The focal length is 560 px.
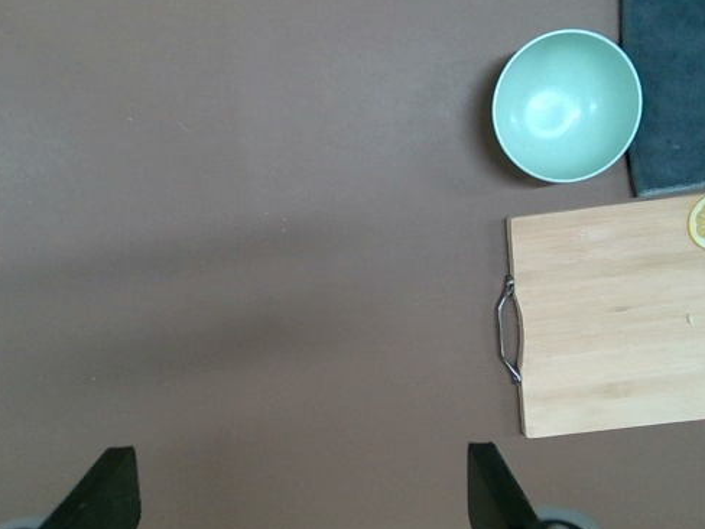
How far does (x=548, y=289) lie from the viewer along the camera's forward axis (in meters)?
0.568

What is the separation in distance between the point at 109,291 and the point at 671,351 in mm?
584

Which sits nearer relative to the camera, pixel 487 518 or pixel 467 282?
pixel 487 518

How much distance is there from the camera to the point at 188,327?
0.584m

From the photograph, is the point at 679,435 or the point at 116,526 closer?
the point at 116,526

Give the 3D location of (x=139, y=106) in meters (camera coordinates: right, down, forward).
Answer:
(-0.211, -0.157, 0.543)

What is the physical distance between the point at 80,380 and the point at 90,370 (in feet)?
0.054

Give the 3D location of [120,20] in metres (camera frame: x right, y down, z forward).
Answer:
(-0.225, -0.236, 0.528)

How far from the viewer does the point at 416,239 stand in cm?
56.9

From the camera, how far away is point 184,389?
59.6cm

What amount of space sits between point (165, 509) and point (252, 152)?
0.405 metres

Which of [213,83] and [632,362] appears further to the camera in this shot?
[632,362]

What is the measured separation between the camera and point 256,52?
0.535 meters

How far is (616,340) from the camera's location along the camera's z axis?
1.895ft

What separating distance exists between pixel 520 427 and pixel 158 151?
47.4 cm

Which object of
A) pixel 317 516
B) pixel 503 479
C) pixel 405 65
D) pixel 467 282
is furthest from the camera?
pixel 317 516

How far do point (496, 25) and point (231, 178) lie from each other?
0.297 meters

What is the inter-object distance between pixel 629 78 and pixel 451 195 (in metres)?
0.189

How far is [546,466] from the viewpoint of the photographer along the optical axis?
61.1 centimetres

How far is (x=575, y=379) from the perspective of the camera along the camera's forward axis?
585mm

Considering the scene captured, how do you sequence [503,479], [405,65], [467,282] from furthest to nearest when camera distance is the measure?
1. [467,282]
2. [405,65]
3. [503,479]

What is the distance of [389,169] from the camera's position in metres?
0.556

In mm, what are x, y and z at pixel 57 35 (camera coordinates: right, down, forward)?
(-289, -224, 530)
